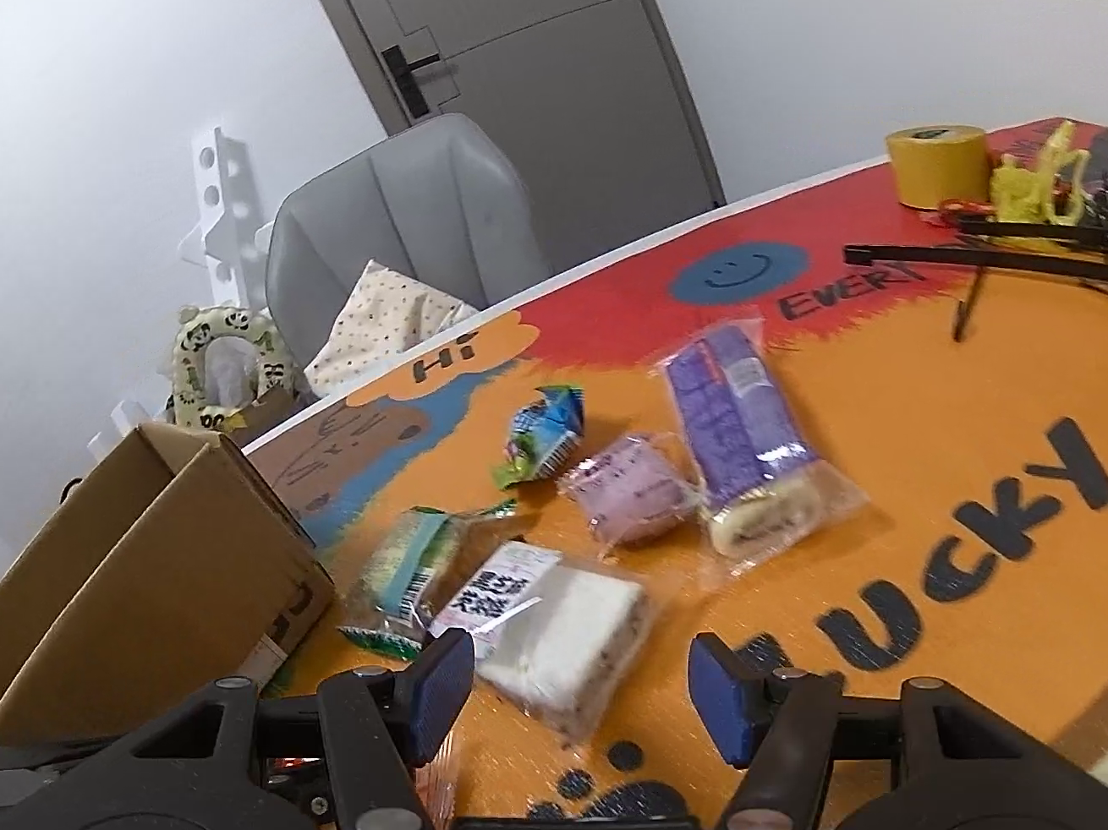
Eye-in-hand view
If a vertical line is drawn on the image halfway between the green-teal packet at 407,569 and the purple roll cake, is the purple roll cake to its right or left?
right
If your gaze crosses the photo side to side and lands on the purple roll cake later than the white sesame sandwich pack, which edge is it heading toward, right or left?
right
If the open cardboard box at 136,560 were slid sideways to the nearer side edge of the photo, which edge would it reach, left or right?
left
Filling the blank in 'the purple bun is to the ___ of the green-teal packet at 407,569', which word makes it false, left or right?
left
